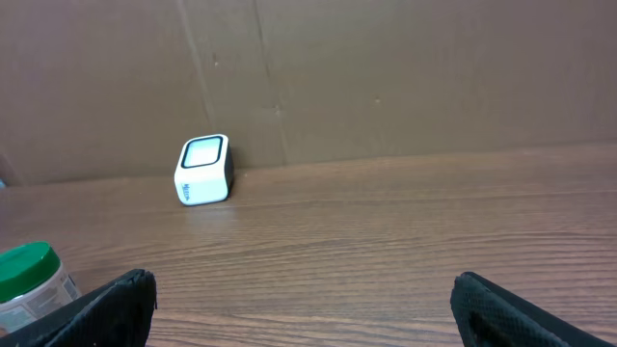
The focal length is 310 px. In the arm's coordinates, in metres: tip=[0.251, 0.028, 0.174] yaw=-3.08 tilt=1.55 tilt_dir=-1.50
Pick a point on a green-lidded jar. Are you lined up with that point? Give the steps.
Green-lidded jar: at (40, 289)
Where the gripper would land if lowered straight down: below the image
Offset right in the image ≈ -0.298 m
Offset up in the image ≈ 0.162 m
Image right, in the arm's axes = (cos(yaw), sin(yaw)) = (cos(-3.08), sin(-3.08)) = (-0.998, -0.062)
Image up, in the arm's axes = (-sin(yaw), cos(yaw)) = (0.062, -0.998)
Move = offset right × image right + offset up × image up = -0.298 × (-0.998, -0.062) + 0.162 × (0.062, -0.998) = (0.307, -0.143) m
Goal = tip + move = (0.251, 0.028) + (0.307, -0.143) = (0.558, -0.115) m
Length of the move = √(0.307² + (-0.143)²) = 0.339 m
Lined up (within 0.02 m)? 0.339 ≥ 0.02, so no
